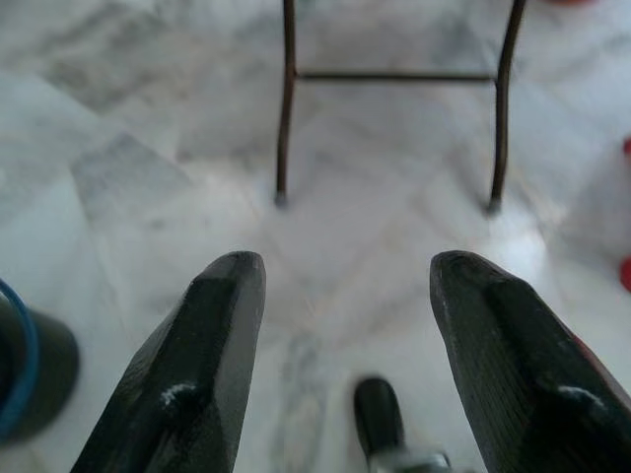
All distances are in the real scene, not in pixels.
Q: From point (x=325, y=114), how far is point (x=37, y=348)?
A: 680 mm
Q: So how far is point (x=19, y=386) from point (x=282, y=148)?
A: 554 mm
Q: What's the distance from my viewpoint to point (x=282, y=148)?
A: 759 mm
